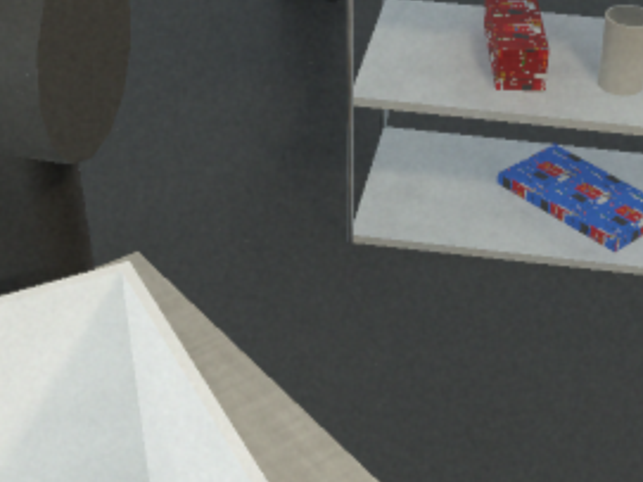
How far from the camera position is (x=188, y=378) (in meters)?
0.483

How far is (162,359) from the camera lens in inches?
20.12

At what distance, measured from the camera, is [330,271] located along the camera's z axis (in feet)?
6.310

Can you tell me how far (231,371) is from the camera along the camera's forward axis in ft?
2.183
